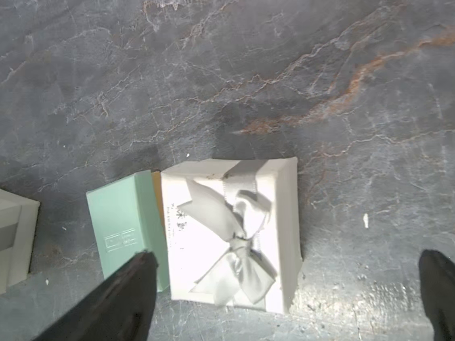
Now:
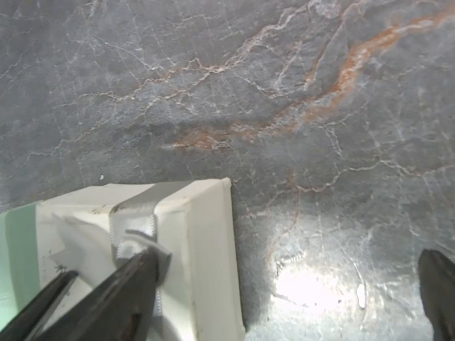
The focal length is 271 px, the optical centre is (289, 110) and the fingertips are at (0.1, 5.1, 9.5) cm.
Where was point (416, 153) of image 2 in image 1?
[397, 129]
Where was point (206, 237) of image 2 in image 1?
[284, 194]
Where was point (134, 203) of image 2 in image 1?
[238, 172]
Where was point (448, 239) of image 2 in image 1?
[417, 180]
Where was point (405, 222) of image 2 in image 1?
[391, 172]
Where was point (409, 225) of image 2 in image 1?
[394, 173]
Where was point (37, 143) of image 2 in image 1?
[138, 134]
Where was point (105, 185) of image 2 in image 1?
[202, 160]
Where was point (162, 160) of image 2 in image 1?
[232, 141]
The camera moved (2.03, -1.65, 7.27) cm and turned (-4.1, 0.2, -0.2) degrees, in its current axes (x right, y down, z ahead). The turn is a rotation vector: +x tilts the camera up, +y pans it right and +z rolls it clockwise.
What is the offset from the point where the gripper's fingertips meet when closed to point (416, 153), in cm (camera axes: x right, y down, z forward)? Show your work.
Same point in image 1: (397, 129)
Lens distortion: small
Corrected for the turn = (397, 129) rotated by (4.1, -0.2, 0.2) degrees = (396, 110)
Parallax in y = 110 - 153 = -43 px
Pixels from centre = 110 - 110 = 0 px
Depth = (focal length * move down - pixels from centre * move ahead) / parallax = (271 * (-1.65) - 0 * 7.27) / (-43) = (-447.15 - 0) / (-43) = -447.15 / (-43) = 10.4 cm
Right of the camera ≈ 4.9 cm
Down from the camera ≈ 1.5 cm
Offset = (right, down, depth) - fingertips = (4.9, 1.5, 10.4) - (0.1, 5.1, 9.5) = (4.8, -3.6, 0.9) cm
Would closing now pinch that exact spot? no
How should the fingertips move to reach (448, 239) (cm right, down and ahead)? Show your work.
Same point in image 1: (417, 180)
Lens distortion: small
Corrected for the turn = (417, 180) rotated by (4.1, -0.2, 0.2) degrees = (414, 160)
Parallax in y = 160 - 239 = -79 px
Pixels from centre = 160 - 110 = 50 px
Depth = (focal length * move down - pixels from centre * move ahead) / parallax = (271 * (-1.65) - 50 * 7.27) / (-79) = (-447.15 - 363.5) / (-79) = -810.65 / (-79) = 10.3 cm
Right of the camera ≈ 6.1 cm
Down from the camera ≈ 4.6 cm
Offset = (right, down, depth) - fingertips = (6.1, 4.6, 10.3) - (0.1, 5.1, 9.5) = (6.0, -0.5, 0.8) cm
Would closing now pinch that exact spot? no
